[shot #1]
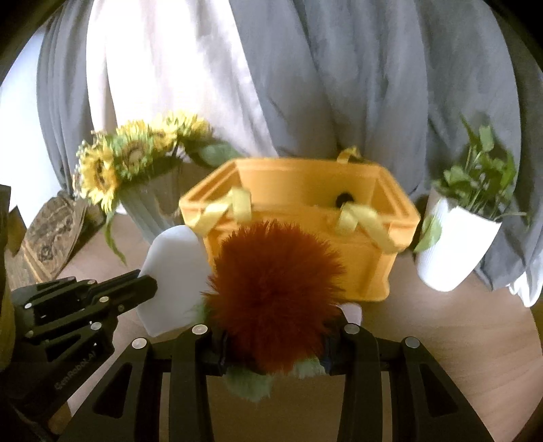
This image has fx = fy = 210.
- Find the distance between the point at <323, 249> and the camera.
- 3.3 in
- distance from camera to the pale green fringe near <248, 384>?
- 2.9 in
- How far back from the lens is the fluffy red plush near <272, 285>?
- 2.9 in
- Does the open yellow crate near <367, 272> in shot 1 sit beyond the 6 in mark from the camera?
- Yes
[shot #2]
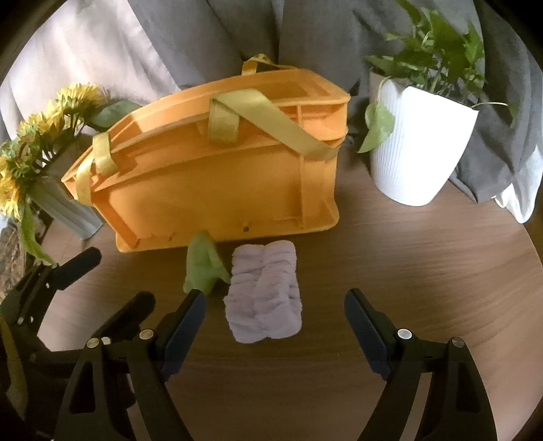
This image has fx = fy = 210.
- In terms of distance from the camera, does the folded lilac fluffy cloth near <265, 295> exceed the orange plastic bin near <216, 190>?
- No
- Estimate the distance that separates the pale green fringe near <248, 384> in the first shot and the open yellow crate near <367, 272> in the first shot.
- 8.9 in
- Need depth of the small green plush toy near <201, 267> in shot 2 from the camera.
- 6.7 in
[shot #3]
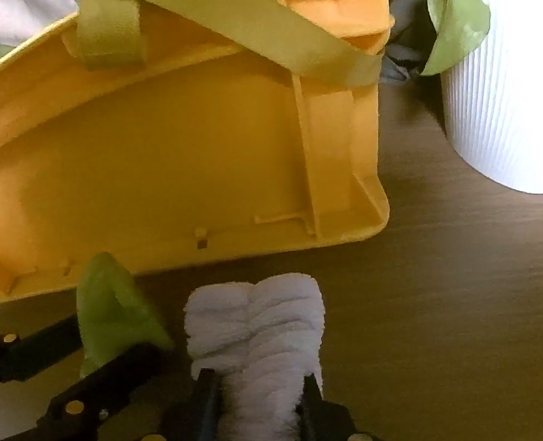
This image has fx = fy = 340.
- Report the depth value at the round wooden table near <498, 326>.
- 5.3 in
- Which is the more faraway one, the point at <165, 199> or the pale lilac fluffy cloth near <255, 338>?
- The point at <165, 199>
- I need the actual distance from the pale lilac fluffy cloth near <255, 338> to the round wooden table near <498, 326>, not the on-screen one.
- 4.8 in
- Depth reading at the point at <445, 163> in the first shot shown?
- 11.8 in
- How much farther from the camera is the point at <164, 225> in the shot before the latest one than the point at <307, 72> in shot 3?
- 4.4 in
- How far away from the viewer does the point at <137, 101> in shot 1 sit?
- 12.7 in
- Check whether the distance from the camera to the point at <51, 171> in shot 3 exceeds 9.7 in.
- No
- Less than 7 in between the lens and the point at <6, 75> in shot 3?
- Yes
